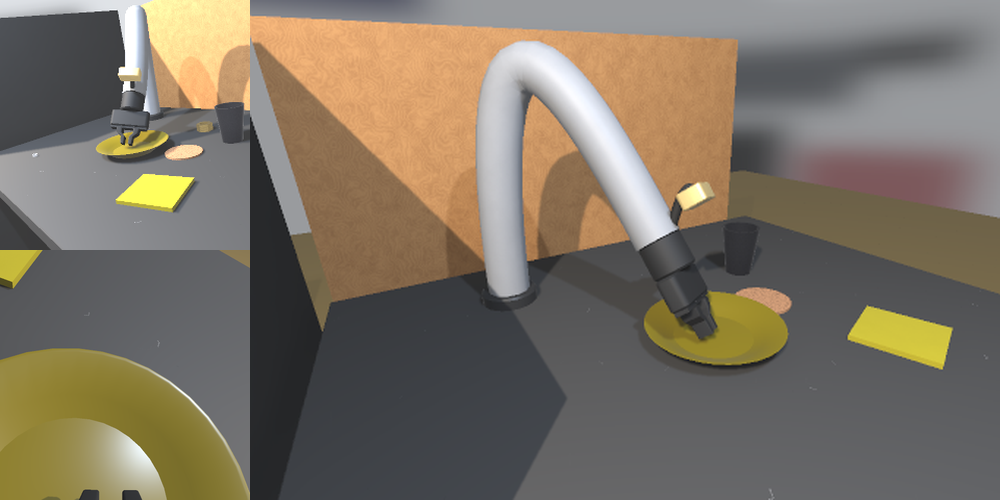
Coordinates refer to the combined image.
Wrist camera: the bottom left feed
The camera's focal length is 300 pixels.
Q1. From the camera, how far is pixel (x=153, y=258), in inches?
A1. roughly 12.3 in

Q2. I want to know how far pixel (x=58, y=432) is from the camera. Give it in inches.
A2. roughly 7.2 in

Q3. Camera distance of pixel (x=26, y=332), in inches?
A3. roughly 8.8 in

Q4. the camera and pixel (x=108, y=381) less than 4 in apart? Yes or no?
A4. no

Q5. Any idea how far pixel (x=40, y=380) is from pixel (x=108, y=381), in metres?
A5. roughly 0.045 m

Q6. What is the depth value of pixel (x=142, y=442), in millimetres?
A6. roughly 192 mm

